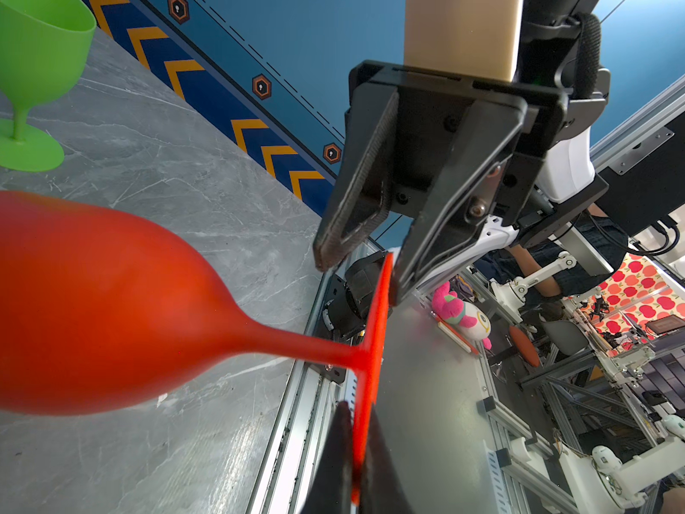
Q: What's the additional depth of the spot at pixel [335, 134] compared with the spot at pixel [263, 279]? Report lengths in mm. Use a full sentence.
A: The depth of the spot at pixel [335, 134] exceeds that of the spot at pixel [263, 279] by 184 mm.
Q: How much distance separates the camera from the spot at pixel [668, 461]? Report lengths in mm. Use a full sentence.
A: The estimated depth of the spot at pixel [668, 461] from the camera is 711 mm.
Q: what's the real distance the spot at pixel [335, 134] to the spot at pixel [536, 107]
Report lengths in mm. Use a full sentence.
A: The spot at pixel [536, 107] lies at a distance from the spot at pixel [335, 134] of about 575 mm.
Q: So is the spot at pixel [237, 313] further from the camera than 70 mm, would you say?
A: Yes
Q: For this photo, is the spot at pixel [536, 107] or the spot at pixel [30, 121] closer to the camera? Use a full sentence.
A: Comparing the spot at pixel [536, 107] and the spot at pixel [30, 121], the smaller distance from the camera belongs to the spot at pixel [536, 107].
